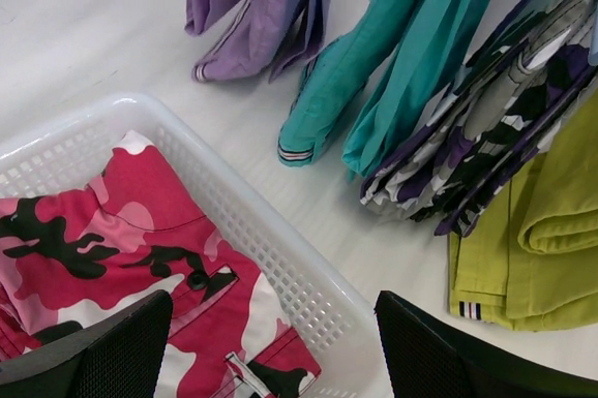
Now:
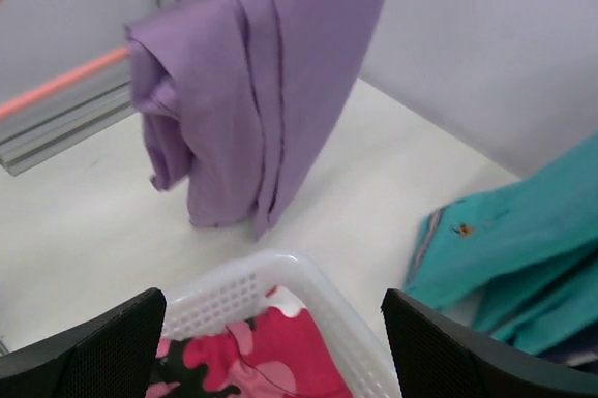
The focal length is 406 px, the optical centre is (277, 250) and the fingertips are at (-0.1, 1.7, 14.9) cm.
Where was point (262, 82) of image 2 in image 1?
out of view
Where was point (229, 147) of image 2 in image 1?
out of view
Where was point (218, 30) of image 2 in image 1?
out of view
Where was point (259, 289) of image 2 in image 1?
[111, 140]
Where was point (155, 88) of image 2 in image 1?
out of view
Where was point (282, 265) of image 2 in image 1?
[128, 109]
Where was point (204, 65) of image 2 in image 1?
out of view
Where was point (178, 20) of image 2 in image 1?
out of view
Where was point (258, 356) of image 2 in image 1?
[114, 201]
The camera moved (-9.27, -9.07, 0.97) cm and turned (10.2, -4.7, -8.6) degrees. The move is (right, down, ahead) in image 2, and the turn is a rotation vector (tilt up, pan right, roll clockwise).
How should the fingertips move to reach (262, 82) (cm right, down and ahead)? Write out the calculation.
Match in image 1: out of view, so can't triangulate
Depth by eye ≈ 29.0 cm
Right of the camera = (x - centre x) * depth / focal length = (262 - 277) * 29.0 / 406 = -1.1 cm
Down from the camera = (y - centre y) * depth / focal length = (82 - 250) * 29.0 / 406 = -12.0 cm
Offset = (right, down, depth) - fingertips = (-1.1, -12.0, 29.0) - (-0.1, 1.7, 14.9) = (-1.0, -13.7, 14.1) cm
Between the fingers? no
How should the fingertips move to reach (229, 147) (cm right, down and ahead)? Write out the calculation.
Match in image 1: out of view, so can't triangulate
Depth by eye ≈ 30.8 cm
Right of the camera = (x - centre x) * depth / focal length = (229 - 277) * 30.8 / 406 = -3.6 cm
Down from the camera = (y - centre y) * depth / focal length = (147 - 250) * 30.8 / 406 = -7.8 cm
Offset = (right, down, depth) - fingertips = (-3.6, -7.8, 30.8) - (-0.1, 1.7, 14.9) = (-3.5, -9.5, 15.9) cm
Between the fingers? no
